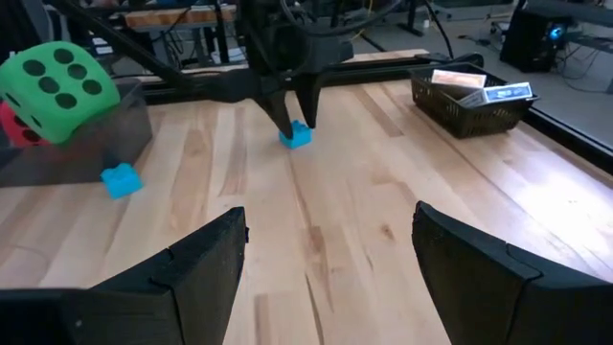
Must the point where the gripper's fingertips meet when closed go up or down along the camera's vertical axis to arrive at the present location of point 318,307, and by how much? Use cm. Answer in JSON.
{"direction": "down", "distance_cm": 8.7}

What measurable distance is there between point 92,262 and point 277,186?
0.619 feet

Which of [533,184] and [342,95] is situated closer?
[533,184]

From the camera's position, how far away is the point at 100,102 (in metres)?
0.327

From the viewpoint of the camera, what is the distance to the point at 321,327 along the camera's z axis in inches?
8.91

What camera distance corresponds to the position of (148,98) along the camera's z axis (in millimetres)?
550

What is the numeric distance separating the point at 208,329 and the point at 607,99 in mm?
3271

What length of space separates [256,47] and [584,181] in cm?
39.1

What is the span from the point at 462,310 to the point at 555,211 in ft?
1.021

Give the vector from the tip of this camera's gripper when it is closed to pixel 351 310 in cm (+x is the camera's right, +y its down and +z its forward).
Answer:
(2.5, 8.8, 12.7)

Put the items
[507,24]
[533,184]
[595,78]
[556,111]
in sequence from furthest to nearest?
[507,24], [595,78], [556,111], [533,184]

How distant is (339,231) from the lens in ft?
0.978

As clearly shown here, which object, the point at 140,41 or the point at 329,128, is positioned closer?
the point at 329,128

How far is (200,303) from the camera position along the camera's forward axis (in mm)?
69

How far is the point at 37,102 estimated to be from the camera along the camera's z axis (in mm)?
294

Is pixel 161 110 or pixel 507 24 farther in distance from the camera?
pixel 507 24

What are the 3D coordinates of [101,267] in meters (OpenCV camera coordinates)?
(-0.180, 0.086, 0.272)

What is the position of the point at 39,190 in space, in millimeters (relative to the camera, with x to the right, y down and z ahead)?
(-313, 24, 364)

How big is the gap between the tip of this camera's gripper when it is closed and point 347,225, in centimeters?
20.0

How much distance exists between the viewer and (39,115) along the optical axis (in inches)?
11.91

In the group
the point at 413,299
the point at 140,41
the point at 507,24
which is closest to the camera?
the point at 413,299

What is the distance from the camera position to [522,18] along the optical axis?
9.271ft

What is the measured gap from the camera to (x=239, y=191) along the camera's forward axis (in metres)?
0.350

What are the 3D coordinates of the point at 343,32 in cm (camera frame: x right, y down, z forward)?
(3.9, -14.1, 31.9)

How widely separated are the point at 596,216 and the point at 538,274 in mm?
340

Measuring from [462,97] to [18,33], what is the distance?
64.3 centimetres

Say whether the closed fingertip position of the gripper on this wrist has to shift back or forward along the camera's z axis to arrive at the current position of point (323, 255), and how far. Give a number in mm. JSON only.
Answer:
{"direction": "forward", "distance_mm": 167}
